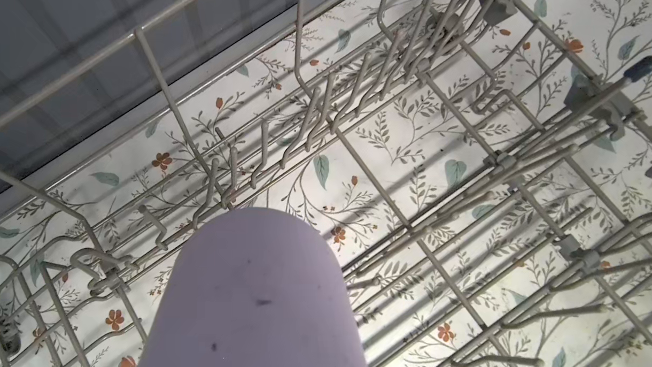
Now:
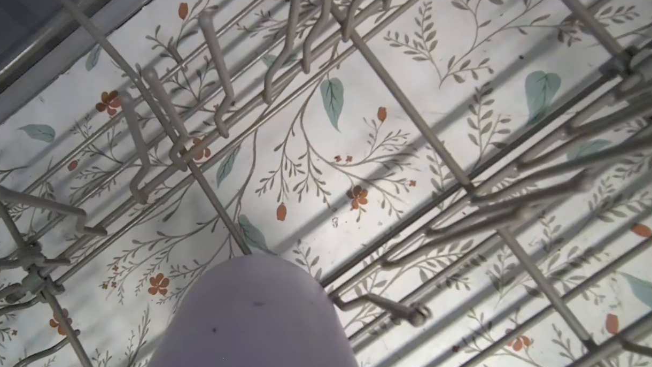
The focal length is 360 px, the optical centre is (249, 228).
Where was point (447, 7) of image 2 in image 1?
[395, 116]
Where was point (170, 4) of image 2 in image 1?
[210, 97]
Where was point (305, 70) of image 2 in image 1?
[307, 149]
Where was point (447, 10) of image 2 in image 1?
[395, 117]
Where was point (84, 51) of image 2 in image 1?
[145, 123]
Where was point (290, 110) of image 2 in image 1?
[292, 174]
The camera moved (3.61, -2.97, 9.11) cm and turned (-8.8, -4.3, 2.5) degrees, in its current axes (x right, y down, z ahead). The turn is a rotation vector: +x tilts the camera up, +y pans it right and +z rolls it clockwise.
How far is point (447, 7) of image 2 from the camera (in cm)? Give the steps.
Match in image 1: (395, 116)
Lens distortion: small, but non-square pixels can throw off triangulation
Depth by eye ≈ 22.3 cm
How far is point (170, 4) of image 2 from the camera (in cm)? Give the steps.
Match in image 1: (210, 97)
Lens distortion: small, but non-square pixels can throw off triangulation
Depth by eye ≈ 25.5 cm
